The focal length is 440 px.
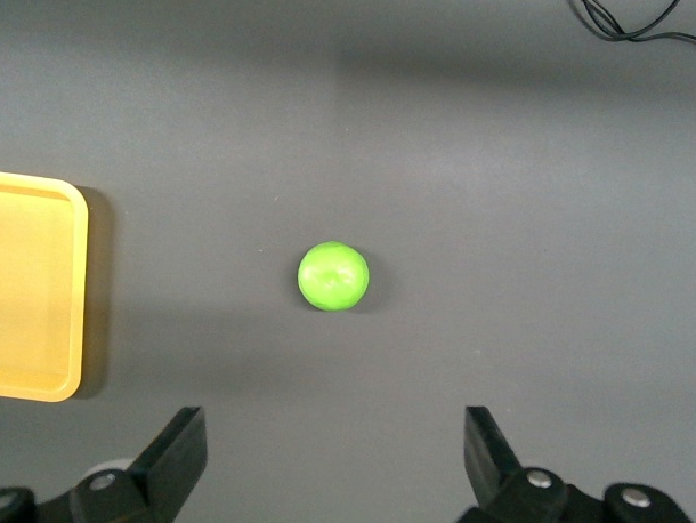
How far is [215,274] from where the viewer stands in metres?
0.534

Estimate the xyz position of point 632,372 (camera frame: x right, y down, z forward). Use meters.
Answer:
(0.353, 0.138, 0.536)

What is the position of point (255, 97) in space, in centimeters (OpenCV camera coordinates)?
(-10.6, -18.7, 50.6)

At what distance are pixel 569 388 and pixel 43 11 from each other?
0.758 metres

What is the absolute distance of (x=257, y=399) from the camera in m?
0.553

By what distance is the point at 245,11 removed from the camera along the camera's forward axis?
0.495 m

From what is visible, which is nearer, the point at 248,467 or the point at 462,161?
the point at 462,161

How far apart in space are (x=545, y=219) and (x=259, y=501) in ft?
1.661

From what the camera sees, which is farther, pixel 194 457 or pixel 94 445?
pixel 94 445

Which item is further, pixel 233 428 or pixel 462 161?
pixel 233 428

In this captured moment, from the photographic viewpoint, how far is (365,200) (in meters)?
0.518

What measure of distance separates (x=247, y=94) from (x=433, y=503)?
1.823ft

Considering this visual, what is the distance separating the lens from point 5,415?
56.5 centimetres

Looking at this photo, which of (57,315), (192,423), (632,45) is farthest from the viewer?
(57,315)

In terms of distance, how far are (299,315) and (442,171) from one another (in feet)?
0.788

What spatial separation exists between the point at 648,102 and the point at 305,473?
23.93 inches

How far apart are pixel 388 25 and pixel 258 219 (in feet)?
0.865

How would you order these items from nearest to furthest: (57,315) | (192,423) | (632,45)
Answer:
(192,423)
(632,45)
(57,315)

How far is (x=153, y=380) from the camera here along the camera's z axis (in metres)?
0.553

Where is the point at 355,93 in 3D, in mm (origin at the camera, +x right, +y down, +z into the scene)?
(9, -191, 502)

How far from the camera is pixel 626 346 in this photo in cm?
53.1

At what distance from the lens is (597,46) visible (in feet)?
1.604

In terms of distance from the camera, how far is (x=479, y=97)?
0.499 meters
